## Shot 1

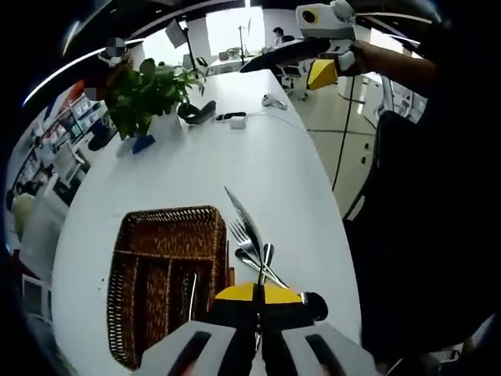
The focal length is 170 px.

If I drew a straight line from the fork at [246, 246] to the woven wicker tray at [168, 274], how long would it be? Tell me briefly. 0.149 metres
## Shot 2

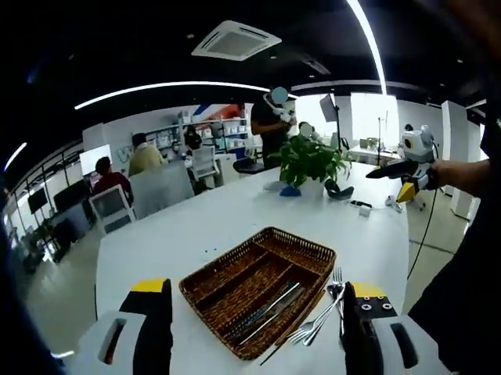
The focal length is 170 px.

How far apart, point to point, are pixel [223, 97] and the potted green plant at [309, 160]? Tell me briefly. About 5.520 metres, straight-line.
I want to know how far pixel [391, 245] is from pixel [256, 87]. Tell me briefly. I get 5.117 metres.
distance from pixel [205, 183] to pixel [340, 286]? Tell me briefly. About 3.612 metres, straight-line.
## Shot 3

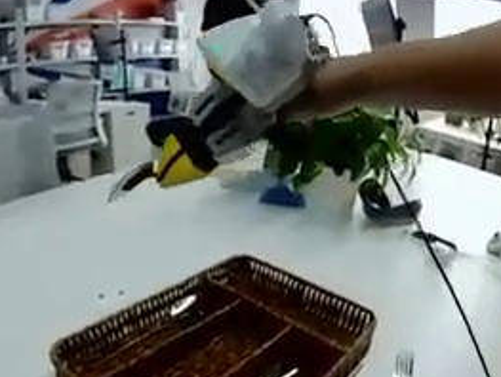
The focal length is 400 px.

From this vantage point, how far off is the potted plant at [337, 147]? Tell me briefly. The camera is 0.874 metres from the potted plant at [337, 147].
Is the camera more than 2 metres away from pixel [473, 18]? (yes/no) yes
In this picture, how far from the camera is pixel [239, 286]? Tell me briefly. Close to 0.628 metres.
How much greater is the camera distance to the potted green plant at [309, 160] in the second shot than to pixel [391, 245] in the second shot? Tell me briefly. Around 0.285 metres, I think.
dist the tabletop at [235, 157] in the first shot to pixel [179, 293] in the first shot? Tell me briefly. I get 0.361 metres.
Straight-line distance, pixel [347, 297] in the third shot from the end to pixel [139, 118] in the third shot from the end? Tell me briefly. roughly 0.746 metres
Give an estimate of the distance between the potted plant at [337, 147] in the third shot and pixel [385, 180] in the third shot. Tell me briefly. Approximately 0.142 metres.
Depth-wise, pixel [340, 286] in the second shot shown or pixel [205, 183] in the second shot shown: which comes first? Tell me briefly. It's pixel [340, 286] in the second shot shown.
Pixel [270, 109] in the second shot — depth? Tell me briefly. Pixel [270, 109] in the second shot sits about 1.388 metres away.
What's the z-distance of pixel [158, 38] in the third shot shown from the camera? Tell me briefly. About 5.699 metres from the camera.
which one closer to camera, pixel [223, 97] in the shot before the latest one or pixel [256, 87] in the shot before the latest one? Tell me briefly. The closer one is pixel [256, 87] in the shot before the latest one.
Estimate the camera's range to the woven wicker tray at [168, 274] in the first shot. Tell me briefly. Somewhere near 0.225 metres.
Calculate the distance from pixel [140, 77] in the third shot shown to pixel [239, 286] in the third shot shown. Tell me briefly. ~5.344 metres
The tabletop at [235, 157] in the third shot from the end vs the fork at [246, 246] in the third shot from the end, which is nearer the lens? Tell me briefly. The nearer one is the fork.
